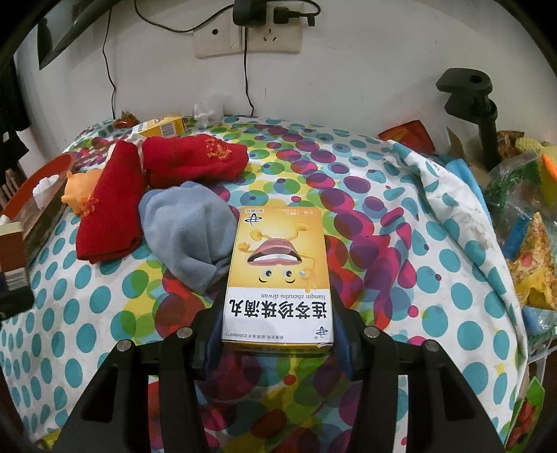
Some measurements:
Q: Would shoving the blue-grey sock located at x=188, y=237 leftward bring it closer to the middle of the picture?
A: No
Q: Is the small yellow carton located at x=162, y=127 closer to the right or left edge of the photo?
A: Left
